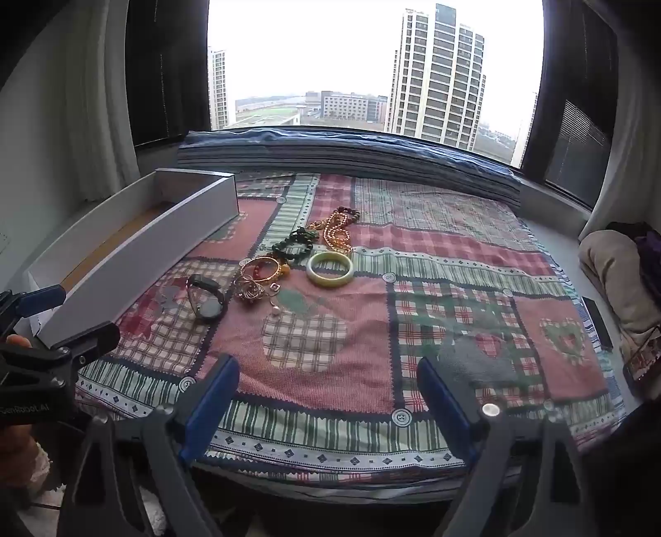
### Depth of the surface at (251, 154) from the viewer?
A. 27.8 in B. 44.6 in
A

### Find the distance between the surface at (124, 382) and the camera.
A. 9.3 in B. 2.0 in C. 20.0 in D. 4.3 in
A

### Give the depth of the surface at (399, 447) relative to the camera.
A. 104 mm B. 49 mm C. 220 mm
C

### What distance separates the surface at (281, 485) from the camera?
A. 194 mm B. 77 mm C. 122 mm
A

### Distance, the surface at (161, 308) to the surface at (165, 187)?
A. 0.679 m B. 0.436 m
B

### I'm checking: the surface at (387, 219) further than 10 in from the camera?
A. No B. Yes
B

